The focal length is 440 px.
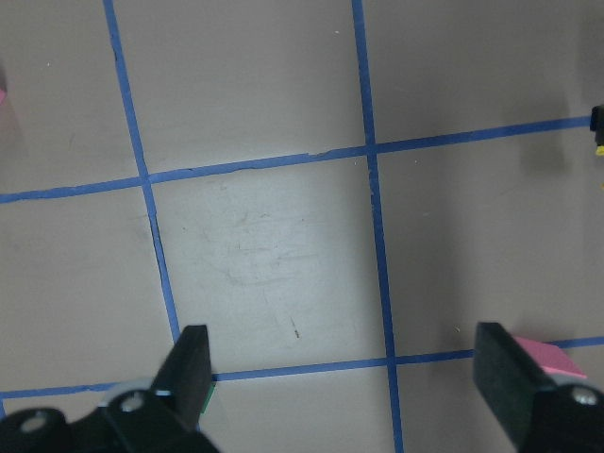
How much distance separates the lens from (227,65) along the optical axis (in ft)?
1.424

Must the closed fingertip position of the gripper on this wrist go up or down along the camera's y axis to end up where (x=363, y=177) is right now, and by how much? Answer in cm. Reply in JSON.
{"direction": "up", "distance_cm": 8.7}

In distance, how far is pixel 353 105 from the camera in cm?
43.7

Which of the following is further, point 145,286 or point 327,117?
point 145,286

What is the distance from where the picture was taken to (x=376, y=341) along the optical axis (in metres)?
0.491

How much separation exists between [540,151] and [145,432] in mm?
451

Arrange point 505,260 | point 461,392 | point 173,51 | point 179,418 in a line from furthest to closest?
1. point 461,392
2. point 505,260
3. point 173,51
4. point 179,418

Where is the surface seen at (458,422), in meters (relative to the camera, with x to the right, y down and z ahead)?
(0.171, 0.227, 0.508)

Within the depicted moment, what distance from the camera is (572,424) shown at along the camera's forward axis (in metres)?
0.089

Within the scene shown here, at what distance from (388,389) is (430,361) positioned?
0.190ft

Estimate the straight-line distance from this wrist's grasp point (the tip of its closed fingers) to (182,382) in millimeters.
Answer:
63

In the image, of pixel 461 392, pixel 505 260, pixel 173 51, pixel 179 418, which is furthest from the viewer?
pixel 461 392

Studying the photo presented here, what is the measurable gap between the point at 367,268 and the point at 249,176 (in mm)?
159

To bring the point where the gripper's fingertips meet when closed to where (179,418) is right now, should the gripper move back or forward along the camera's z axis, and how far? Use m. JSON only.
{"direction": "back", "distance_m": 0.051}

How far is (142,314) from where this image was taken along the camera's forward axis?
498 millimetres

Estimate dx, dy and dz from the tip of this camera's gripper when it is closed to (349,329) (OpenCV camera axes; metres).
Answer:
(0.033, 0.078, 0.331)

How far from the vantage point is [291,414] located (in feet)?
1.696

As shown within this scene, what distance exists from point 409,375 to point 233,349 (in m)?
0.201

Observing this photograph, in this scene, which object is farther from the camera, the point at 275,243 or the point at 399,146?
the point at 275,243

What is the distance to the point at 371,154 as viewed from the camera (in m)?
0.446

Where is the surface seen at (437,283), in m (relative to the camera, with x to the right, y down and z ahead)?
(0.137, 0.063, 0.473)

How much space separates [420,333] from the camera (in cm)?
48.7

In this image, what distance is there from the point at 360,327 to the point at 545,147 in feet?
0.868

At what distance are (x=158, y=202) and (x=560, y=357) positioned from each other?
447 millimetres

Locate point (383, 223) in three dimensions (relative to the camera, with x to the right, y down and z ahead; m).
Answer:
(0.077, -0.002, 0.461)

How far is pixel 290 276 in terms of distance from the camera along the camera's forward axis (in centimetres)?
48.0
